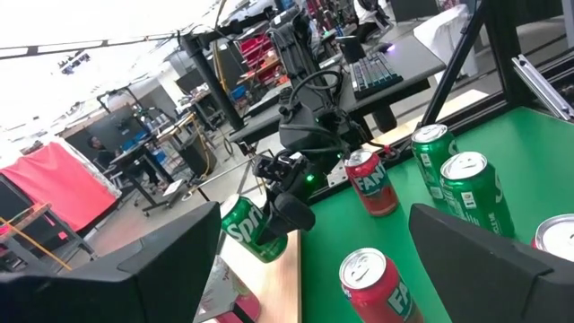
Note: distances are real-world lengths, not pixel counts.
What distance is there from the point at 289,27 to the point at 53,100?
571.6cm

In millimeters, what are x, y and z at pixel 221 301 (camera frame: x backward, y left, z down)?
(-403, 95, 192)

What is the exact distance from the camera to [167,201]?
13.485ft

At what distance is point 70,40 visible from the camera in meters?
3.32

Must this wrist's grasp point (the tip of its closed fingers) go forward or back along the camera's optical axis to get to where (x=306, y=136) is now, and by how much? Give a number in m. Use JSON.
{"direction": "forward", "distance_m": 0.307}

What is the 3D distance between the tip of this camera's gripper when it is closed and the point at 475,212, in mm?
339

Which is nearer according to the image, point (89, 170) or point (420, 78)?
point (420, 78)

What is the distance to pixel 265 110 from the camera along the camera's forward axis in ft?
4.07

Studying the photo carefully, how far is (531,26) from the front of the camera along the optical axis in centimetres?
282.1

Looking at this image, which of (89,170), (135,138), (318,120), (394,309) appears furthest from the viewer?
(89,170)

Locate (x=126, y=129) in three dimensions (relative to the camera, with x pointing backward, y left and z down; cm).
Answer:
(-381.0, 215.9, -45.5)

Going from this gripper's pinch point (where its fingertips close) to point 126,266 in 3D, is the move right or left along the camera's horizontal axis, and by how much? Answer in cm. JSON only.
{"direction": "left", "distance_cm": 4.4}

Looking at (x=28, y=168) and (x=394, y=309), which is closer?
(x=394, y=309)

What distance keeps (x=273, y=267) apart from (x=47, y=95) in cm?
586.5

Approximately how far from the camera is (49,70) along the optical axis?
469.1 centimetres

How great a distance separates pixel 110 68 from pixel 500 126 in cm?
577.5

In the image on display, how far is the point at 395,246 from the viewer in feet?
1.56

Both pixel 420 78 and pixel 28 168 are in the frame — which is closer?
pixel 420 78

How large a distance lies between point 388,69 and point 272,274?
0.83 m

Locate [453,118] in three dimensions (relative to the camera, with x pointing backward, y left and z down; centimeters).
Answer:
(-67.5, -38.3, -10.6)

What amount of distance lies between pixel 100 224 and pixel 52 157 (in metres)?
1.38

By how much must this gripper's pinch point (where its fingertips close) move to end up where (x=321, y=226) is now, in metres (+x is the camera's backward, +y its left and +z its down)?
(-0.517, -0.059, 0.115)

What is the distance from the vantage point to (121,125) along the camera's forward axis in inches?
148.49

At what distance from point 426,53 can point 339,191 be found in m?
0.68

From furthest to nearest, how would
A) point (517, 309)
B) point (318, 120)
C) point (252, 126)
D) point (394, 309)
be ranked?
point (252, 126)
point (318, 120)
point (394, 309)
point (517, 309)

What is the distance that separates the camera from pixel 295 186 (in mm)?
469

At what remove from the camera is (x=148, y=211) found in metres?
4.37
